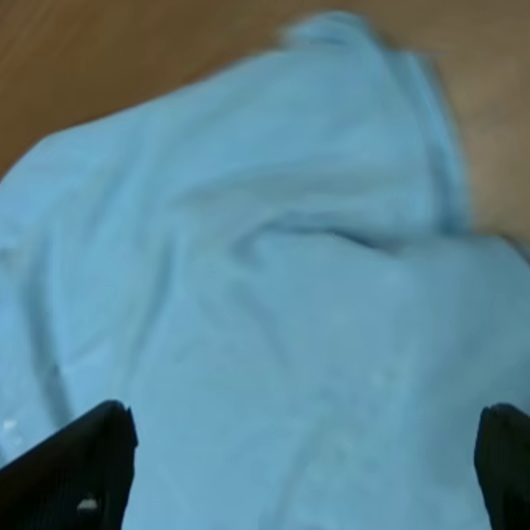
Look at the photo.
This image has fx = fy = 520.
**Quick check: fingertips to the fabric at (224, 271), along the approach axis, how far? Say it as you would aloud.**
one hundred eighty-seven millimetres

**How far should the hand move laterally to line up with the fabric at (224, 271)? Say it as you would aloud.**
forty-six millimetres to the left

